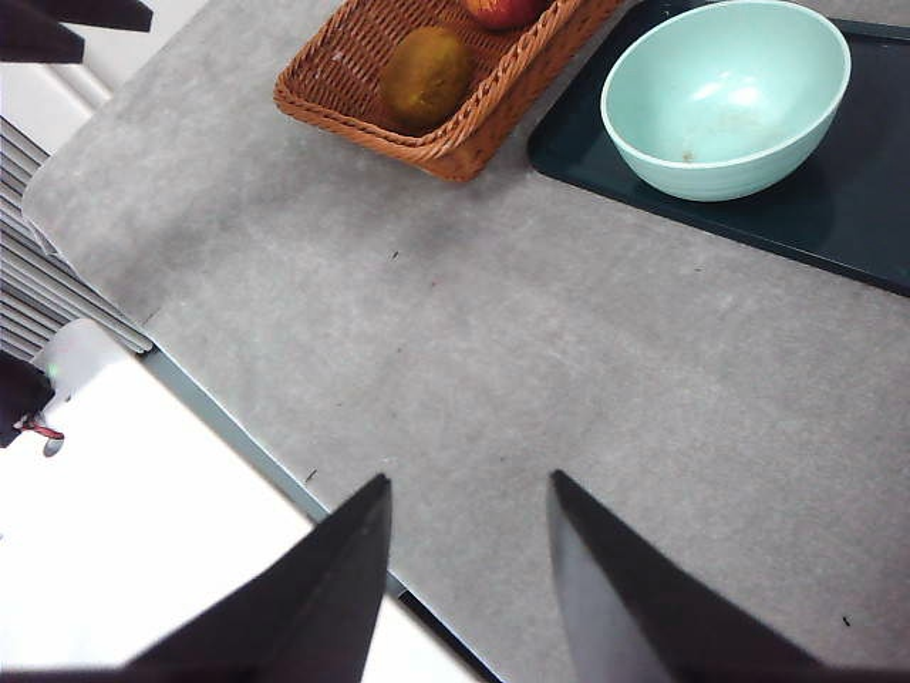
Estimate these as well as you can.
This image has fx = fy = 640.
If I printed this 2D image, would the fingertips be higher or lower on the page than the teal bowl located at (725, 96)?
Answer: lower
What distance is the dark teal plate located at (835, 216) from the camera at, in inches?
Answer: 13.0 inches
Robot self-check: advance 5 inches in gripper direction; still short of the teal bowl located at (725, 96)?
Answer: yes
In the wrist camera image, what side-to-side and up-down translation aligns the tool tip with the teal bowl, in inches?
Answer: right by 6.1 inches, up by 2.7 inches
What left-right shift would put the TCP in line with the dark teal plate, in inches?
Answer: right by 7.4 inches
